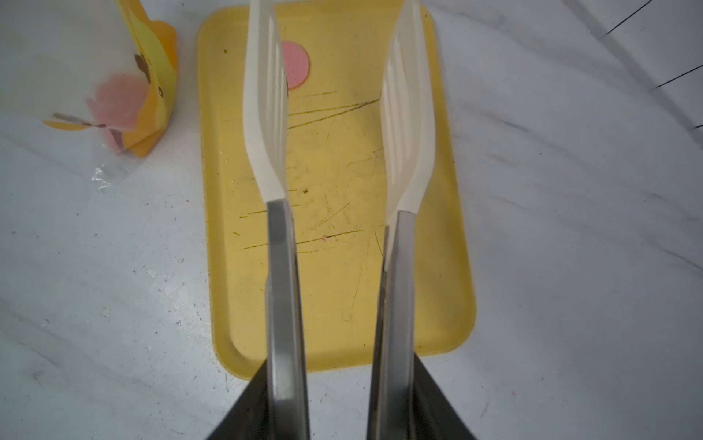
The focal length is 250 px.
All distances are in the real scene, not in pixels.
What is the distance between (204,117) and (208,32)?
0.254ft

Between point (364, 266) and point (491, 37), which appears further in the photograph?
point (491, 37)

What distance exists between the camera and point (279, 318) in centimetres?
6.3

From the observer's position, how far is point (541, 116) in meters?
0.244

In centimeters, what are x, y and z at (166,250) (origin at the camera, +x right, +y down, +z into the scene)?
(-15.5, 2.5, 21.8)

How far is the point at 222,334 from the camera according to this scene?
20.7cm

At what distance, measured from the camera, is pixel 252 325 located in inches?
8.40

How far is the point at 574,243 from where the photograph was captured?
233 mm

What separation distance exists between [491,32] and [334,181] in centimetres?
21.7

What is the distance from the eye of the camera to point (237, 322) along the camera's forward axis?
213 mm

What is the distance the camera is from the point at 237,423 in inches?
2.50

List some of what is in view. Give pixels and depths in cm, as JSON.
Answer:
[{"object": "resealable bag", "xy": [113, 103], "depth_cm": 16.6}, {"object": "yellow tray", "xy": [335, 304], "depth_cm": 21.6}]

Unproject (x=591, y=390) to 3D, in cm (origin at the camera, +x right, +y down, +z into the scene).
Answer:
(22.4, 14.2, 22.0)

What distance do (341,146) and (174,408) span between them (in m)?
0.254

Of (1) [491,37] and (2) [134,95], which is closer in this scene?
(2) [134,95]

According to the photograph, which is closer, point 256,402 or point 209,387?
point 256,402

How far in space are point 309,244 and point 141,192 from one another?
15.7 centimetres

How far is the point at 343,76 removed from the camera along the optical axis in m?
0.235
